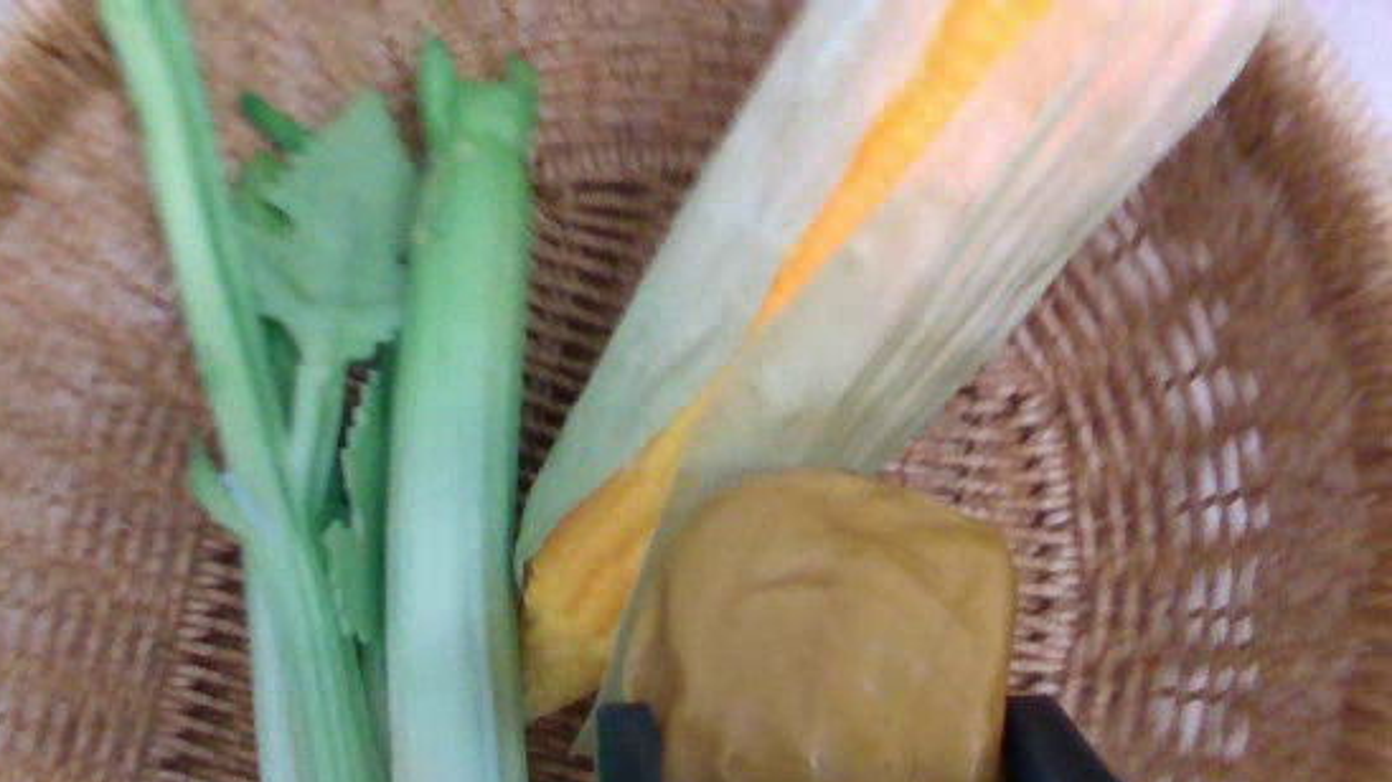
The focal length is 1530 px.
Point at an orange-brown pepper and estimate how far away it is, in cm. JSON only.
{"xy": [844, 737], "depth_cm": 18.0}
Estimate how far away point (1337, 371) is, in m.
0.256
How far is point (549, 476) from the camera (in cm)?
25.1
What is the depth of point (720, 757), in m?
0.181
